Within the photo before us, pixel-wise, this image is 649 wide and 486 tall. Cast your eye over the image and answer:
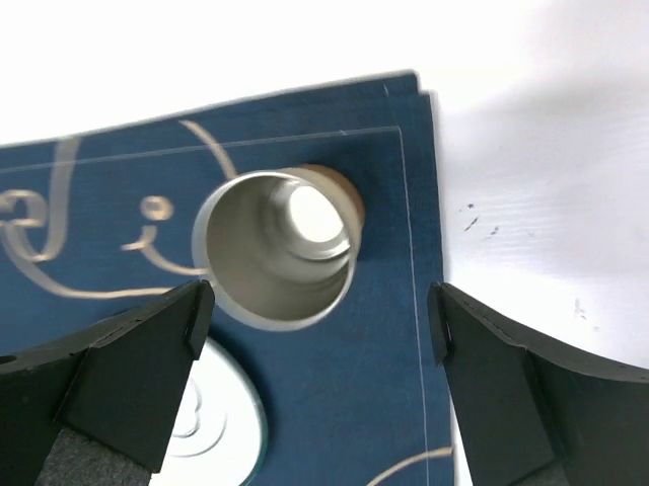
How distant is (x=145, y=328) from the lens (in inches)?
4.08

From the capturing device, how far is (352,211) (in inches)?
8.75

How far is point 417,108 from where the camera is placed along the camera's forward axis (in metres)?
0.231

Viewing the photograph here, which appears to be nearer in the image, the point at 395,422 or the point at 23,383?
the point at 23,383

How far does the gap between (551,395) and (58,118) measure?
335mm

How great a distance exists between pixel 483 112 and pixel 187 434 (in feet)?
1.107

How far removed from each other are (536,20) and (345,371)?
0.249 m

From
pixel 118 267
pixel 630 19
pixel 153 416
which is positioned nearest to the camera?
pixel 153 416

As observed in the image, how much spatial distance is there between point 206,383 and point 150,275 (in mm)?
96

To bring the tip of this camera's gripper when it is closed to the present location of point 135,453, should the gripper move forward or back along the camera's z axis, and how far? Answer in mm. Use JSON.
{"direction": "back", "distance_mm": 50}

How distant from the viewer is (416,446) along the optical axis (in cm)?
29.7

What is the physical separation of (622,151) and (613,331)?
0.111m

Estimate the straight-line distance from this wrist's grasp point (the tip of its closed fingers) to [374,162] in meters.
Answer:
0.120

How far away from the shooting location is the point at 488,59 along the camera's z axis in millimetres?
219

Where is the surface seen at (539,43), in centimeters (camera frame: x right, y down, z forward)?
(11.1, -10.6, 21.2)

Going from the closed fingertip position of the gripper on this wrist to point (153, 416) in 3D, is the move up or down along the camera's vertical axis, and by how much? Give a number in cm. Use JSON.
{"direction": "down", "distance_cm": 3.0}

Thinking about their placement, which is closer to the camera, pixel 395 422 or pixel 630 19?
pixel 630 19

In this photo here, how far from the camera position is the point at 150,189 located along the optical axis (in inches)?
11.03

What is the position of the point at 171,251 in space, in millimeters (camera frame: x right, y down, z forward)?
(-119, 8, 291)

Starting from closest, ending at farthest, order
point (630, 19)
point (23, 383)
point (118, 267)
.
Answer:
point (23, 383), point (630, 19), point (118, 267)

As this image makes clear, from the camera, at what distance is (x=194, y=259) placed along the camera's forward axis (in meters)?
0.289

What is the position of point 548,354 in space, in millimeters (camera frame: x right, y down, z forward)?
(43, 23, 80)

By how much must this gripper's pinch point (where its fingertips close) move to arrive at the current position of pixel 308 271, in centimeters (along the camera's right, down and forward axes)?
(-1.0, 0.2, 11.3)

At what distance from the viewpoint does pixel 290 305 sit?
21.3 centimetres

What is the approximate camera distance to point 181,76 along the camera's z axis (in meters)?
0.254

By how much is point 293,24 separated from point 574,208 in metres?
0.197

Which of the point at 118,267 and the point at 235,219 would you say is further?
the point at 118,267
